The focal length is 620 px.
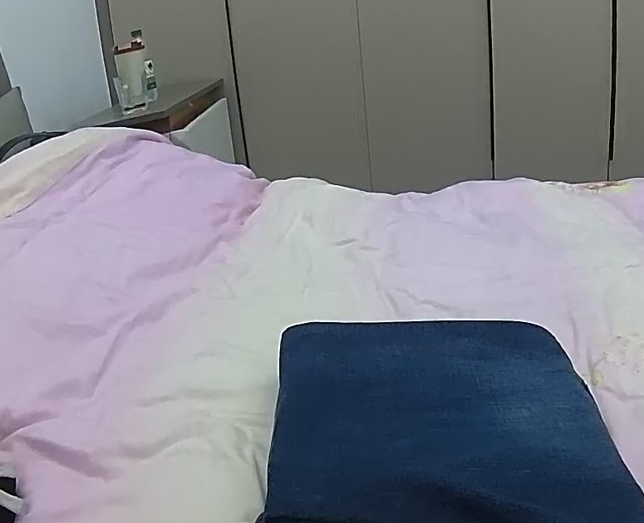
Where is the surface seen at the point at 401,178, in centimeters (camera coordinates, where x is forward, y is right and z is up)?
(219.6, 27.8, 30.3)

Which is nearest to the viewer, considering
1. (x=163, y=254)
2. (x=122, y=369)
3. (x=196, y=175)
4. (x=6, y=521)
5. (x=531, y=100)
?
(x=6, y=521)

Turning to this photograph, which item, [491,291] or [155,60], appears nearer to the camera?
[491,291]

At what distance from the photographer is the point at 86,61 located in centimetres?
195.5

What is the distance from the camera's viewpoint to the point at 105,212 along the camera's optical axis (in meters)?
0.91

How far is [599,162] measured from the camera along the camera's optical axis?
2.07 m

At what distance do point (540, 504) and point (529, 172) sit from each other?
1932mm

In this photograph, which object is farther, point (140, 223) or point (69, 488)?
point (140, 223)

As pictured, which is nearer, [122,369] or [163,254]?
[122,369]

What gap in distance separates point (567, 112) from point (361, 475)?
1936mm

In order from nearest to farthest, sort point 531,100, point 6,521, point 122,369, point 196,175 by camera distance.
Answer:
point 6,521 < point 122,369 < point 196,175 < point 531,100

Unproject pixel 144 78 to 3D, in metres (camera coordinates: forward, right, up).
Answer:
(1.655, -0.509, 0.531)

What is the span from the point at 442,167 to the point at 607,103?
63.7 centimetres

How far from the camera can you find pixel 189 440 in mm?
515

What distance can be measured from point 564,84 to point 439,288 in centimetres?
157.2

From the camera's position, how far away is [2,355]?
23.52 inches

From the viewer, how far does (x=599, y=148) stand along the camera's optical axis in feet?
6.70

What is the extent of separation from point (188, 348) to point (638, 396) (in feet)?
1.50

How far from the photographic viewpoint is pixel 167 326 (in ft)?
2.26

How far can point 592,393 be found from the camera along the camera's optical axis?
510 mm

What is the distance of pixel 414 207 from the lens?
3.212ft

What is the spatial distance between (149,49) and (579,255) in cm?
182.2

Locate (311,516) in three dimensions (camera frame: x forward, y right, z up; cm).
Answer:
(37.5, -1.0, -16.3)
